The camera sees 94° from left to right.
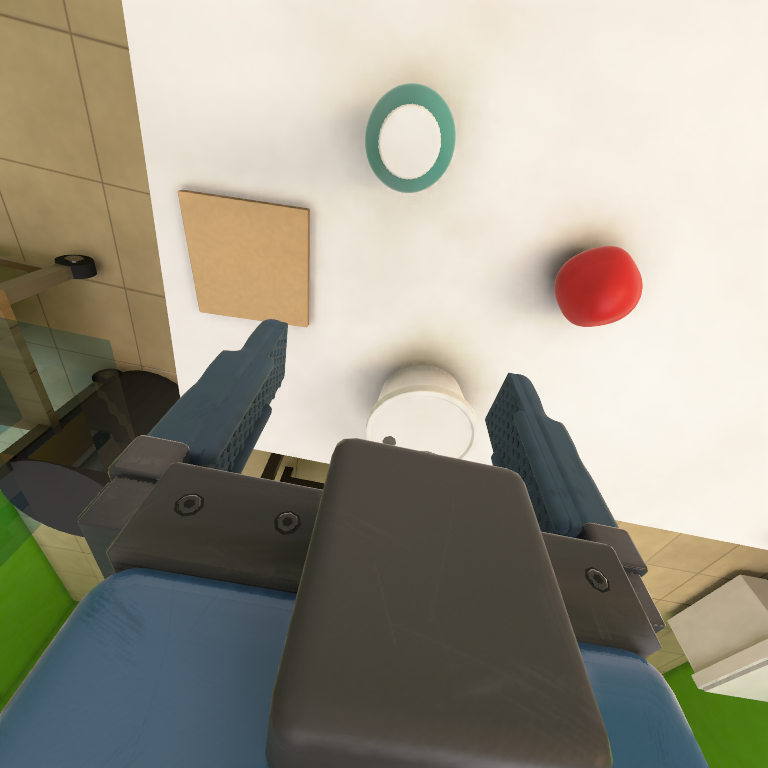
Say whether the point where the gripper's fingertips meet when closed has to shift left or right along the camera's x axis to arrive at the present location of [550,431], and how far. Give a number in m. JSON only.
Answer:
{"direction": "right", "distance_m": 0.053}

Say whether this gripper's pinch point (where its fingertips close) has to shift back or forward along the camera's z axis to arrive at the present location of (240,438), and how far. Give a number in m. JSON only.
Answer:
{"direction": "back", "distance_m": 0.045}

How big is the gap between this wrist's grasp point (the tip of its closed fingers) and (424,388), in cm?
14.5

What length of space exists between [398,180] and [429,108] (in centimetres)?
3.1

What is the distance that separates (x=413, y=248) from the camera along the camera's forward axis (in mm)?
291

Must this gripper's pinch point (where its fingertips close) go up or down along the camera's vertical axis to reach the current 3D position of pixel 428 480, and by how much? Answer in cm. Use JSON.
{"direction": "down", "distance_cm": 1.8}

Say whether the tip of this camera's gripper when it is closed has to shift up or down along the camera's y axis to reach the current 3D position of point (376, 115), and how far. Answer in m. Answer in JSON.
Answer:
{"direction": "up", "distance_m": 0.120}

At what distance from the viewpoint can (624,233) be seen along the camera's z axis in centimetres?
27.4

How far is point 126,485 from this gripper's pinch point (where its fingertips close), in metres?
0.105

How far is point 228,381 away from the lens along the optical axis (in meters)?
0.108

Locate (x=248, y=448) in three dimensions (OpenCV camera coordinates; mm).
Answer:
(-45, 22, 119)

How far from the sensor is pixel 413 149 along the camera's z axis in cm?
13.6

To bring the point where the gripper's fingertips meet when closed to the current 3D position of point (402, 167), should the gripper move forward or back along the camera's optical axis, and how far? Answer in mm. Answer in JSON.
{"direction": "back", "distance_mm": 19}

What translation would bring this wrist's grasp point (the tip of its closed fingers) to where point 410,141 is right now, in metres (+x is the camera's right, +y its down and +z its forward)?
(0.006, -0.087, -0.024)

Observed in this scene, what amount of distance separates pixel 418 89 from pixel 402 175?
5.5 cm

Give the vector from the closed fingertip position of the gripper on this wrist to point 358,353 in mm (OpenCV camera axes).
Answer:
(-29, -26, 192)

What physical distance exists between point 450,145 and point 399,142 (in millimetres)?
50

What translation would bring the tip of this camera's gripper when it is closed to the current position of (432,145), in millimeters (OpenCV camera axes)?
(14, -86, -23)

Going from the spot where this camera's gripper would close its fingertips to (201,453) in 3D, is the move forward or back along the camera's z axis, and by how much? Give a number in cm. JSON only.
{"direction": "back", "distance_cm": 7.2}

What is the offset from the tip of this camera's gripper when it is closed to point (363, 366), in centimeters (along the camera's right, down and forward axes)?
(-2.5, -1.3, 20.0)
